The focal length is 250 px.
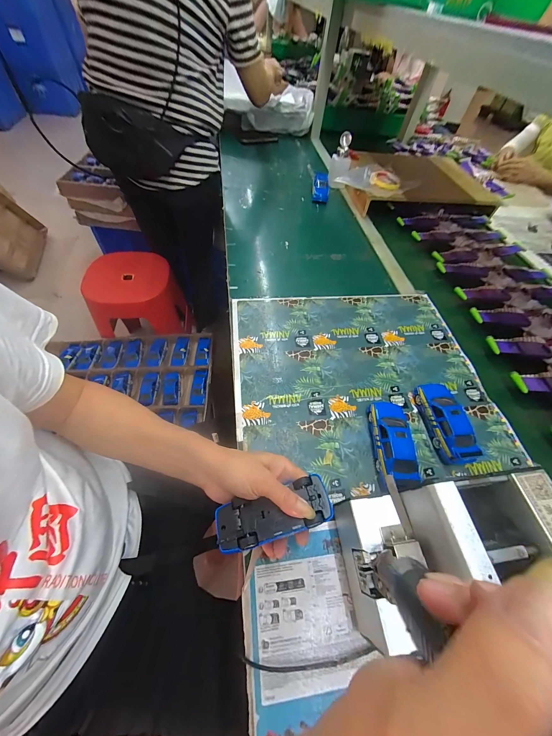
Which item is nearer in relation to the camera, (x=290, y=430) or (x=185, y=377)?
(x=290, y=430)

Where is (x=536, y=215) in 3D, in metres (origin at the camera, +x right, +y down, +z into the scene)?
(0.907, -0.528, 0.882)

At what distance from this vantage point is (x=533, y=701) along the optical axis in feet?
0.199

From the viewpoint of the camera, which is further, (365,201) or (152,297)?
(152,297)

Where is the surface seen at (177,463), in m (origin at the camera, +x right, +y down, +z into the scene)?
(-0.121, 0.118, 0.315)

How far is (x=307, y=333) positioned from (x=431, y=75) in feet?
3.197

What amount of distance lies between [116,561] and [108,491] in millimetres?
99

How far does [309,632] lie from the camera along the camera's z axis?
0.901 ft

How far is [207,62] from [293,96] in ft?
2.416

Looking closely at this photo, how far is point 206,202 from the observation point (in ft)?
3.575

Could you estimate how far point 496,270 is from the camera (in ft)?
2.123

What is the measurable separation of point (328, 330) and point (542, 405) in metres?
0.440

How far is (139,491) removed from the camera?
1.498 feet

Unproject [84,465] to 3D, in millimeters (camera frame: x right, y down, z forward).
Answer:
(-286, 145, 381)

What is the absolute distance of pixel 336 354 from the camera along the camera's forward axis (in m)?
0.487

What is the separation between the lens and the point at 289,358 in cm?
47.7

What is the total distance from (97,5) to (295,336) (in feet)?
2.922

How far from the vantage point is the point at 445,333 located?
1.753 ft

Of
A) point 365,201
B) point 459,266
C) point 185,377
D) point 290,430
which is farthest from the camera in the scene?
point 185,377

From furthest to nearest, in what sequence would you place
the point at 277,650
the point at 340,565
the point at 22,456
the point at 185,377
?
1. the point at 185,377
2. the point at 340,565
3. the point at 277,650
4. the point at 22,456

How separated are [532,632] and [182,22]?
103.7cm

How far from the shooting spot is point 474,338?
53.8cm

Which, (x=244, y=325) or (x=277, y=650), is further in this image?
(x=244, y=325)
